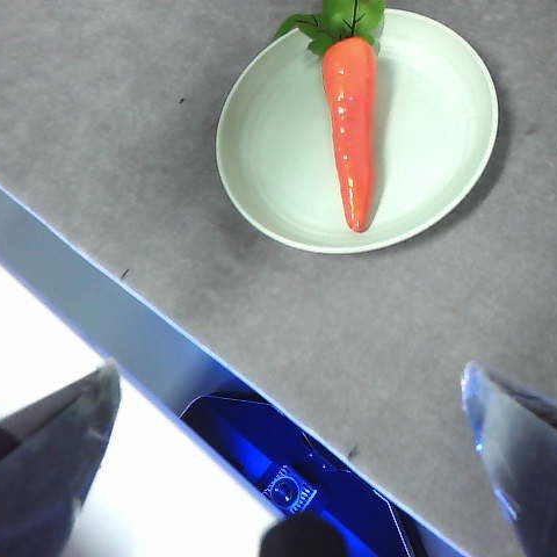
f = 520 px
Question: quick check: the plate at pixel 436,129 left or right of the tool tip
Answer: Right

Question: Camera-to-plate at pixel 436,129 range?
Answer: 37.8 centimetres

